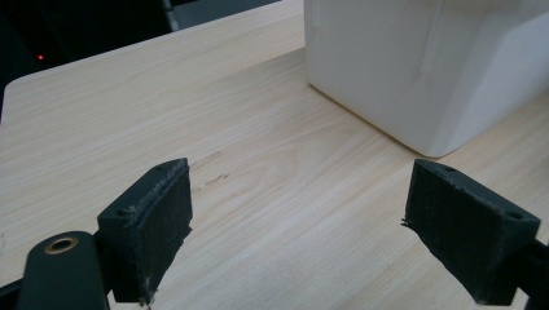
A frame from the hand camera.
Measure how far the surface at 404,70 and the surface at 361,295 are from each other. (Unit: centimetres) 14
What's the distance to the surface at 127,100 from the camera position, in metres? 0.31
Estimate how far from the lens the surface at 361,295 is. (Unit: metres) 0.15
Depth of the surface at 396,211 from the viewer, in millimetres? 183
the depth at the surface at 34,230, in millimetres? 197
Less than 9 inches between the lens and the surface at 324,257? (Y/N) Y.
